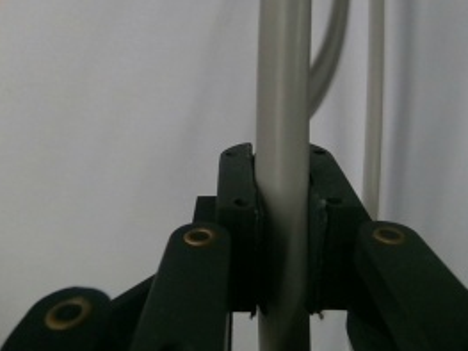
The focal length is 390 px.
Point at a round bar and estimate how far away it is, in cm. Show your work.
Location: (282, 164)
Edges: (257, 152), (307, 153)
Size in pixels = √((307 - 257)² + (153 - 152)²) = 50 px
Real size ≈ 1.1 cm
Distance = focal length · real size / size in pixels = 390 · 1.1 / 50 = 8.6 cm
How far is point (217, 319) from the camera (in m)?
0.05
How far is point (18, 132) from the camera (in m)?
0.30
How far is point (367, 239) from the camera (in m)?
0.07
